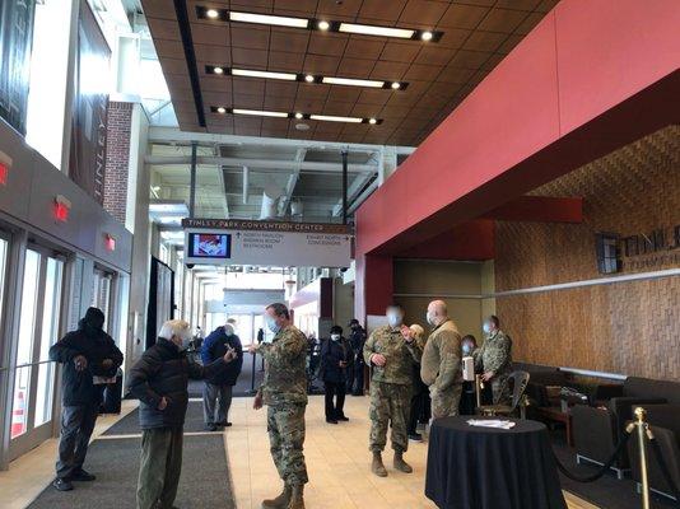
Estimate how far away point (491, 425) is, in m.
3.652
